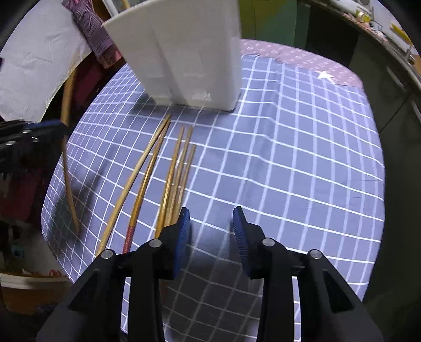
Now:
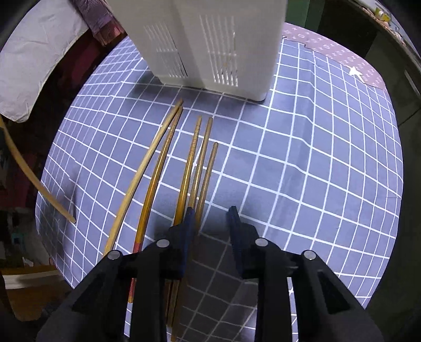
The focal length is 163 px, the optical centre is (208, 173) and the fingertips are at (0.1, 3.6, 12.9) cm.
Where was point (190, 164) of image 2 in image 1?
[174, 161]
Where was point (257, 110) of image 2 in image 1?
[228, 117]
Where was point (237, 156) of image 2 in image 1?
[210, 153]
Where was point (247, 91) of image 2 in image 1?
[218, 104]
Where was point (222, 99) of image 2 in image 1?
[201, 111]
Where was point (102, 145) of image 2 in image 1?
[107, 152]
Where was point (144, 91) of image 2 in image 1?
[141, 109]
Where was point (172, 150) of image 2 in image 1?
[161, 152]
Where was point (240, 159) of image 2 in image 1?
[213, 155]
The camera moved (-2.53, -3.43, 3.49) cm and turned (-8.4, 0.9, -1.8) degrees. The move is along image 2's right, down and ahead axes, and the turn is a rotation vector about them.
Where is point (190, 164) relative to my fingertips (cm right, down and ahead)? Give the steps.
Same point in image 1: (174, 161)
Lens distortion: small
Without the rotation = (174, 161) rotated by (8.4, -0.9, 1.8) degrees = (171, 135)
Disparity in y = 135 - 164 = -29 px
Pixels from centre = 135 - 173 = -38 px
Depth = (focal length * move down - pixels from centre * move ahead) / disparity = (163 * (-3.43) - (-38) * 3.49) / (-29) = (-559.09 - (-132.62)) / (-29) = -426.47 / (-29) = 14.7 cm
Right of the camera = (x - centre x) * depth / focal length = (190 - 208) * 14.7 / 163 = -1.6 cm
Down from the camera = (y - centre y) * depth / focal length = (164 - 173) * 14.7 / 163 = -0.8 cm
From the fingertips = (right, down, depth) - fingertips = (-1.6, -0.8, 14.7) - (0.1, 3.6, 12.9) = (-1.7, -4.4, 1.8) cm
Would closing now pinch that exact spot? no
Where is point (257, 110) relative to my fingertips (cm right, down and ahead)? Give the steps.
Same point in image 1: (228, 117)
Lens distortion: too large to triangulate
Depth ≈ 15.2 cm
Right of the camera ≈ 5.0 cm
Down from the camera ≈ -6.5 cm
From the fingertips = (right, down, depth) - fingertips = (5.0, -6.5, 15.2) - (0.1, 3.6, 12.9) = (4.9, -10.1, 2.3) cm
Would closing now pinch that exact spot? no
